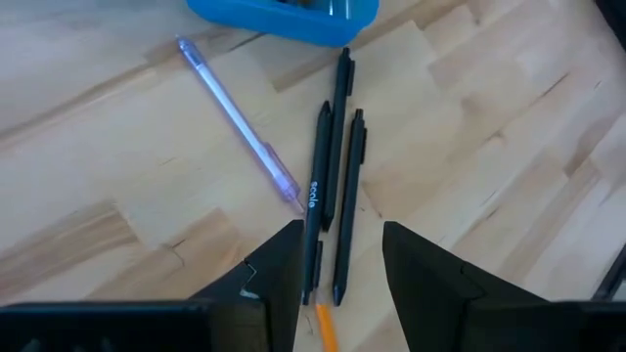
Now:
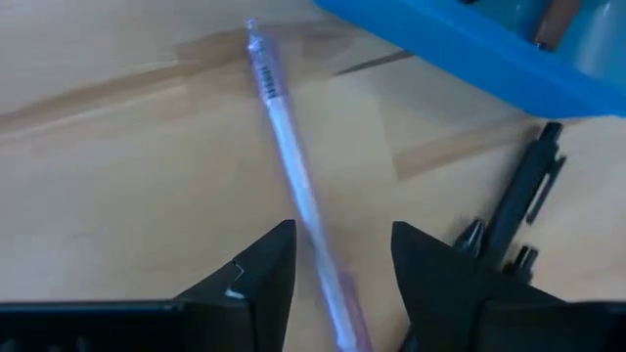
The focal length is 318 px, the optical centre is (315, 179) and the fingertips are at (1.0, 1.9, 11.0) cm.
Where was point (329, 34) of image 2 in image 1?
[218, 33]
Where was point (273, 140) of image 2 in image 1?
[206, 87]
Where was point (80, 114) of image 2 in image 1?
[103, 95]
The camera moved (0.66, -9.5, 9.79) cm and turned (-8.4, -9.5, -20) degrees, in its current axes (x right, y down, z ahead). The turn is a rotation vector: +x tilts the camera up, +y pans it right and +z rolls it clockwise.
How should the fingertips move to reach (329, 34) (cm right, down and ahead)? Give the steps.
In image 1: (218, 33)
Lens distortion: small
Without the rotation = (218, 33) rotated by (8.4, 9.5, 20) degrees = (333, -40)
Disparity in y = -40 - 34 = -74 px
Pixels from centre = -40 - 179 = -219 px
Depth = (focal length × move down - pixels from centre × move ahead) / disparity = (318 × (-9.5) - (-219) × 9.79) / (-74) = (-3021 - (-2144.01)) / (-74) = -876.99 / (-74) = 11.9 cm
Right of the camera = (x - centre x) × depth / focal length = (329 - 315) × 11.9 / 318 = 0.5 cm
Down from the camera = (y - centre y) × depth / focal length = (34 - 179) × 11.9 / 318 = -5.4 cm
Offset = (right, down, depth) - fingertips = (0.5, -5.4, 11.9) - (1.0, 1.9, 11.0) = (-0.5, -7.3, 0.9) cm
Between the fingers? no
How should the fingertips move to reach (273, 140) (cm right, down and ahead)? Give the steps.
In image 1: (206, 87)
Lens distortion: small
Without the rotation = (206, 87) rotated by (8.4, 9.5, 20) degrees = (303, 15)
Disparity in y = 15 - 140 = -125 px
Pixels from centre = 15 - 179 = -164 px
Depth = (focal length × move down - pixels from centre × move ahead) / disparity = (318 × (-9.5) - (-164) × 9.79) / (-125) = (-3021 - (-1605.56)) / (-125) = -1415.44 / (-125) = 11.3 cm
Right of the camera = (x - centre x) × depth / focal length = (273 - 315) × 11.3 / 318 = -1.5 cm
Down from the camera = (y - centre y) × depth / focal length = (140 - 179) × 11.3 / 318 = -1.4 cm
Offset = (right, down, depth) - fingertips = (-1.5, -1.4, 11.3) - (1.0, 1.9, 11.0) = (-2.5, -3.3, 0.3) cm
Between the fingers? no
